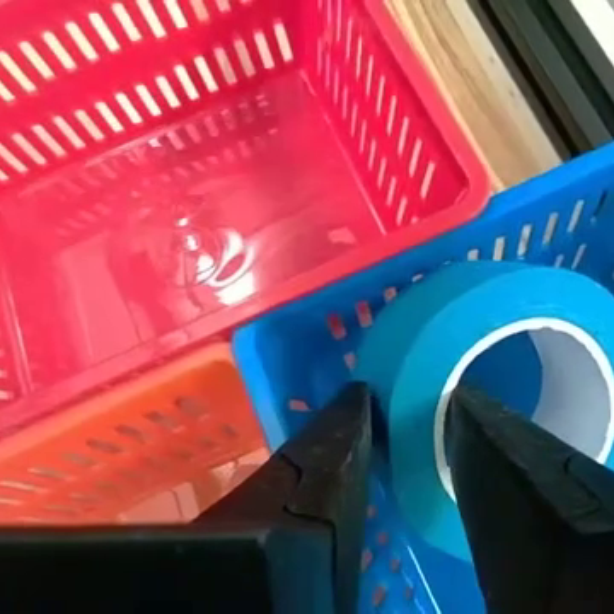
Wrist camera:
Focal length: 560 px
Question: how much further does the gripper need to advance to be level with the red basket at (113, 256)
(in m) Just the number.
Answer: 0.082

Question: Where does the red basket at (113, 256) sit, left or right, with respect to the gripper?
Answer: left

